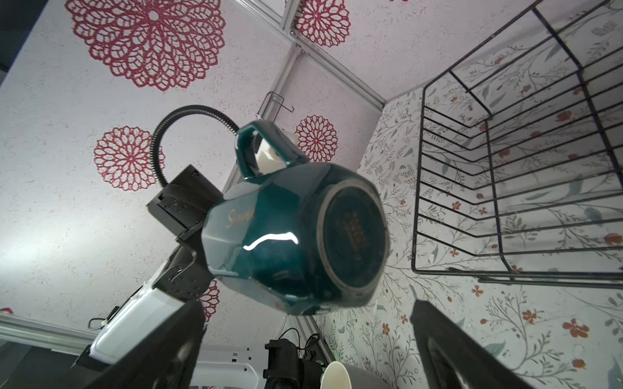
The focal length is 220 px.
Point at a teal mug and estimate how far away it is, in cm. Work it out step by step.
Location: (295, 238)
Edges: (269, 305), (325, 163)
Size in the image = sqrt((325 - 269)^2 + (305 - 163)^2) = 153 px
Actual size: about 6.6 cm
Distance from the camera = focal length * actual size / size in the image = 220 * 6.6 / 153 = 9.5 cm
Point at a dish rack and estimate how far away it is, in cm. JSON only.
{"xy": [520, 184], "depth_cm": 31.5}
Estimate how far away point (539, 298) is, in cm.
25.1
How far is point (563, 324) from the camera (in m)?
0.228
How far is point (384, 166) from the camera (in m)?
0.632
